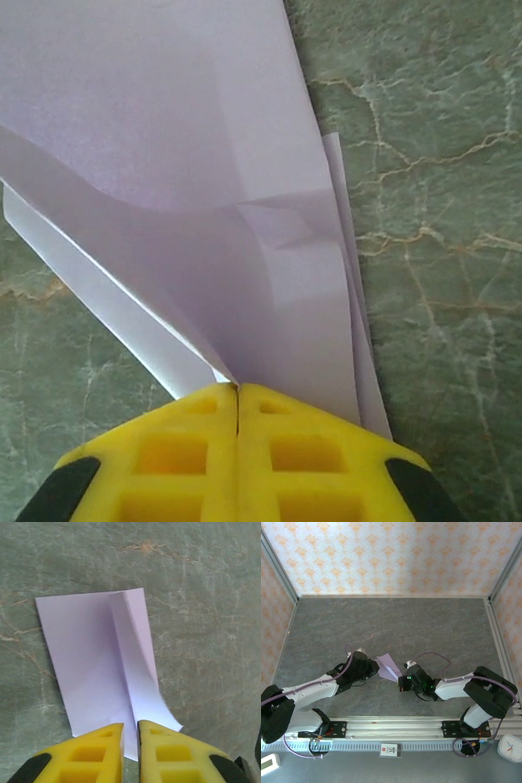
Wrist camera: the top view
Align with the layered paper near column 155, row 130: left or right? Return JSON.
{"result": "left"}
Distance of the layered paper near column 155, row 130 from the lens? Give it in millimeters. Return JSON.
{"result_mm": 122}
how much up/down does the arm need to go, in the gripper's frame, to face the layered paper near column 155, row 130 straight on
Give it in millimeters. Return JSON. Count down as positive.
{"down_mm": -43}
